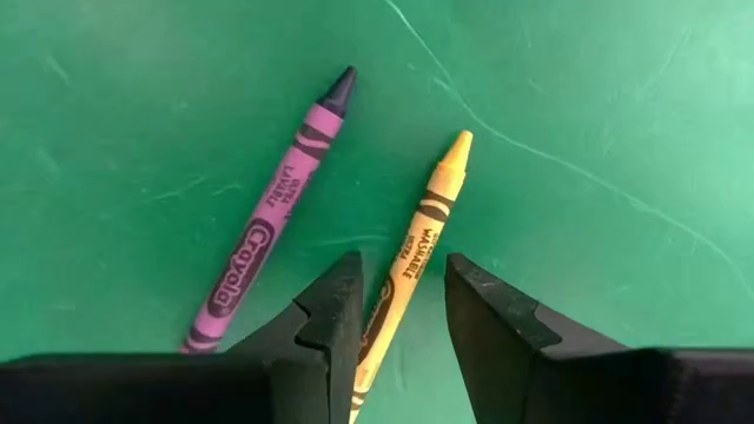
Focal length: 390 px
If the camera image is displayed rotated a half-turn, which side, left or right, would the gold crayon @ (411, 254) be on relative to the purple crayon @ (270, 230)? left
A crop window is centered on the gold crayon @ (411, 254). To re-center it on the purple crayon @ (270, 230), which way should it slide, left or right? left
